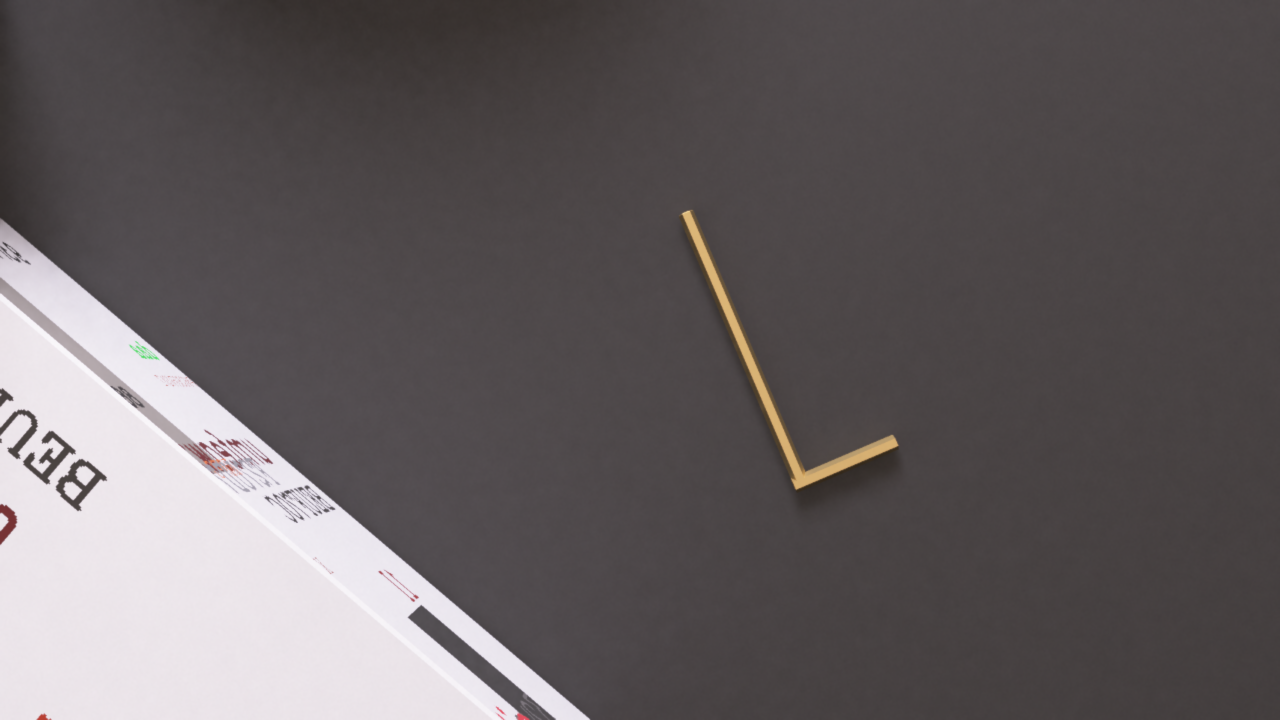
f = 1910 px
<question>Depth reading at the point at [524, 323]?</question>
<answer>42.8 cm</answer>
<question>How far from the camera would you say the hex key at [761, 383] is?</question>
<answer>42.5 cm</answer>
<question>Can you measure the hex key at [761, 383] to the point at [524, 323]?</question>
<answer>5.5 cm</answer>
<question>What's the z-distance of the point at [139, 671] from the camera?</question>
<answer>35.1 cm</answer>
<question>What's the distance to the point at [368, 197] from the camera position?</question>
<answer>42.9 cm</answer>
